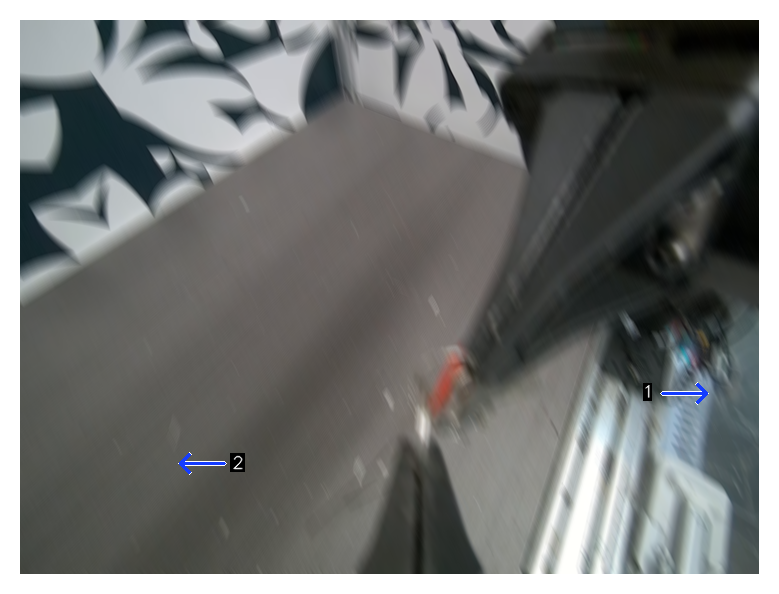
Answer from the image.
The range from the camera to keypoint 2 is 14.2 inches.
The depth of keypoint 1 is 13.6 inches.
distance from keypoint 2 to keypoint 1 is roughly 23.9 inches
